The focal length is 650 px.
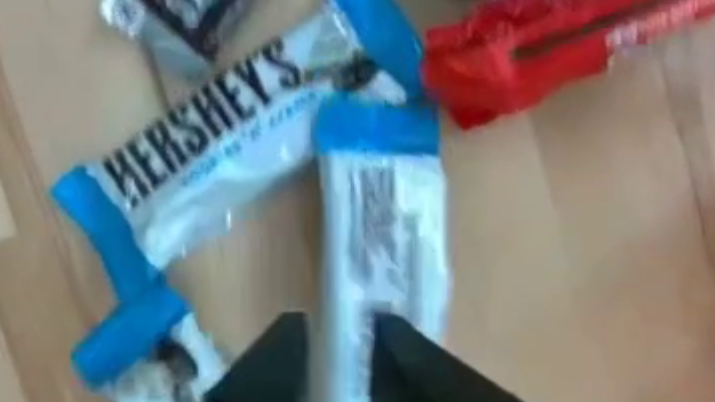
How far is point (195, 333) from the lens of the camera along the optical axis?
0.155 metres

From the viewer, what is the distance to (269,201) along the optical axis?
0.162 m

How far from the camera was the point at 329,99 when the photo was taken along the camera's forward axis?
15.1cm

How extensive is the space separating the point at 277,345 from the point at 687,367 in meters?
0.132

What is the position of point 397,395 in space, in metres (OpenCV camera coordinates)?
(0.005, 0.027, 0.089)

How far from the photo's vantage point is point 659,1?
147 millimetres

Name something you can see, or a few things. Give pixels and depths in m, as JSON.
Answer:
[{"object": "light blue-and-white bar", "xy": [367, 293], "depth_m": 0.149}]

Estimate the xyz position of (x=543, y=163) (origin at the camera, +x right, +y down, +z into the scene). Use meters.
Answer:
(0.046, -0.009, 0.170)

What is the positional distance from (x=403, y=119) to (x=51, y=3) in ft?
0.294

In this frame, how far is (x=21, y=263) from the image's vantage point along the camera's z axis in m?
0.155

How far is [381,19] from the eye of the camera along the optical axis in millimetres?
156

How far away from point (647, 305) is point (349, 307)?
0.266ft

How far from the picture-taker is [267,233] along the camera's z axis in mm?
162

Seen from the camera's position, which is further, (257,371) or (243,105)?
(243,105)

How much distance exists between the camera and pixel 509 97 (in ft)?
0.500

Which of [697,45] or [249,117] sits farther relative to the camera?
[697,45]

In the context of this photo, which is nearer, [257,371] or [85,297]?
[257,371]
